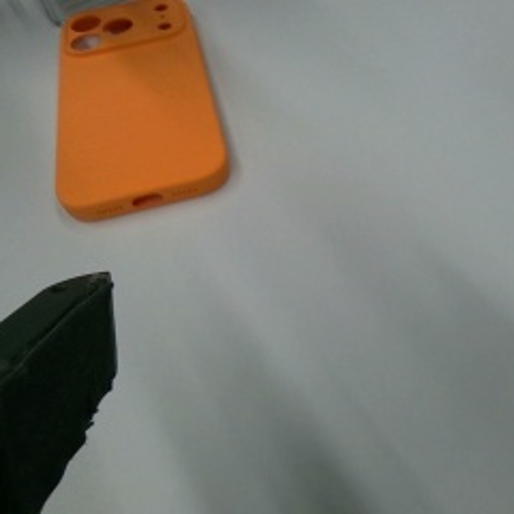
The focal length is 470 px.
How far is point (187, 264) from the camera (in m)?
0.184
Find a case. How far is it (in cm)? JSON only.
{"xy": [135, 106], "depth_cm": 22.1}
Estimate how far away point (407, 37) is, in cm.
24.8
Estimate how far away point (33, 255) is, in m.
0.194
